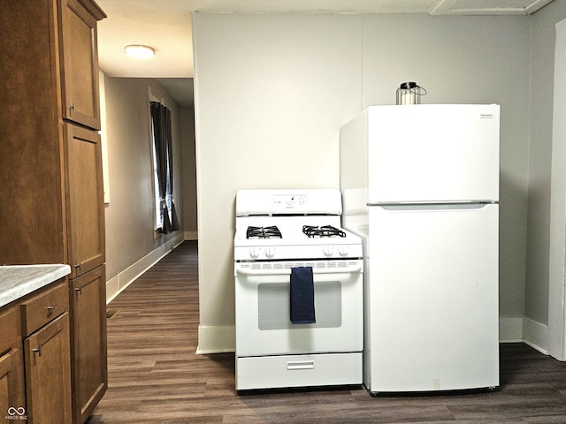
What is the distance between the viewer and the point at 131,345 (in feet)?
10.9

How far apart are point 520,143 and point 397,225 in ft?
4.82

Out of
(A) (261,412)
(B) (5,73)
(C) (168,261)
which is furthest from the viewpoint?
(C) (168,261)

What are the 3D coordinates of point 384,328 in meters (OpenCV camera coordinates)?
(0.55, 0.64, 2.47)

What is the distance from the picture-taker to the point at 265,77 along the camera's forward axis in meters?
3.15

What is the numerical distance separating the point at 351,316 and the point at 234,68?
183cm

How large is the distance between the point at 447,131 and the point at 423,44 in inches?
42.5

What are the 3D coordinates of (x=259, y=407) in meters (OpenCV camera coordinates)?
(-0.12, 1.04, 2.40)

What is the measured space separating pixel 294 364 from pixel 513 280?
185 cm

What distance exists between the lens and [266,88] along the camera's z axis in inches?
124

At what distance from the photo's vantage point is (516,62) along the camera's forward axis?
323cm

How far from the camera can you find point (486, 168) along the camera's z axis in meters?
2.47

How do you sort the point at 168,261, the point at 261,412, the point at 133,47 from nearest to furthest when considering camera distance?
the point at 261,412 → the point at 133,47 → the point at 168,261

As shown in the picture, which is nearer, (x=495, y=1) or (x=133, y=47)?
(x=495, y=1)

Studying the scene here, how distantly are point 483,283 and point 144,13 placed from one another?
2.74 meters

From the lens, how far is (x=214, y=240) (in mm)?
3182

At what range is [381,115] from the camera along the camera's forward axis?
7.90 feet

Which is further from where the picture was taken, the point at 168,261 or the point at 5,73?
the point at 168,261

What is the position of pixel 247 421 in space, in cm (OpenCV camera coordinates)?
(-18, 105, 225)

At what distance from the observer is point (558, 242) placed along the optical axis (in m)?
2.94

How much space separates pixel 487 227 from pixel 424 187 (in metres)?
0.43

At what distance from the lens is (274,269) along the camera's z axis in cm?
247
